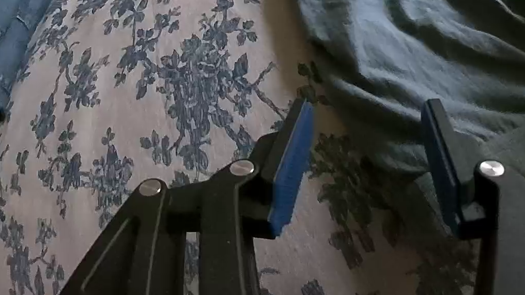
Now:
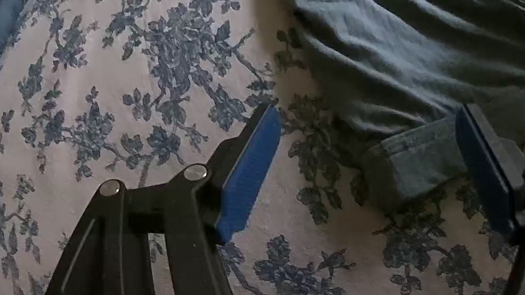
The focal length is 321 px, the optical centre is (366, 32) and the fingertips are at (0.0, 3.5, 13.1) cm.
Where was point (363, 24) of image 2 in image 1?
[383, 53]
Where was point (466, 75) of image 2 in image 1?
[492, 102]
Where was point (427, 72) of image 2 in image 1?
[453, 102]
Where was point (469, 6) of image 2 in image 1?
[490, 26]
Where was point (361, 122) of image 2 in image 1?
[391, 161]
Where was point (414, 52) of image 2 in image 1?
[437, 80]
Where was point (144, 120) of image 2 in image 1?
[165, 165]
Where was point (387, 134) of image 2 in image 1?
[420, 172]
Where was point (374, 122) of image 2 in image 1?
[404, 159]
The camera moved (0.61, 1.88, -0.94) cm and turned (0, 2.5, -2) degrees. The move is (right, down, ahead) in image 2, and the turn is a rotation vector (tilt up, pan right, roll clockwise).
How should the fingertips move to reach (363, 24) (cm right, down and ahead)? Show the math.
Same point in image 1: (383, 53)
Lens distortion: small
With the camera's turn undone = (383, 53) rotated by (0, -2.5, 2) degrees = (368, 53)
Parallax in y = 53 - 24 = 29 px
Pixels from centre = 53 - 32 = 21 px
Depth = (focal length × move down - pixels from centre × move ahead) / parallax = (321 × 1.88 - 21 × (-0.94)) / 29 = (603.48 - (-19.74)) / 29 = 623.22 / 29 = 21.5 cm
Right of the camera = (x - centre x) × depth / focal length = (363 - 366) × 21.5 / 321 = -0.2 cm
Down from the camera = (y - centre y) × depth / focal length = (24 - 32) × 21.5 / 321 = -0.5 cm
From the fingertips = (right, down, depth) - fingertips = (-0.2, -0.5, 21.5) - (0.0, 3.5, 13.1) = (-0.2, -4.0, 8.4) cm
Would closing now pinch that exact spot? no
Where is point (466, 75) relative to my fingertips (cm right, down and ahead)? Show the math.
Same point in image 1: (492, 102)
Lens distortion: too large to triangulate
Depth by eye ≈ 19.2 cm
Right of the camera ≈ 6.2 cm
Down from the camera ≈ 2.7 cm
From the fingertips = (right, down, depth) - fingertips = (6.2, 2.7, 19.2) - (0.0, 3.5, 13.1) = (6.2, -0.8, 6.1) cm
Would closing now pinch that exact spot? no
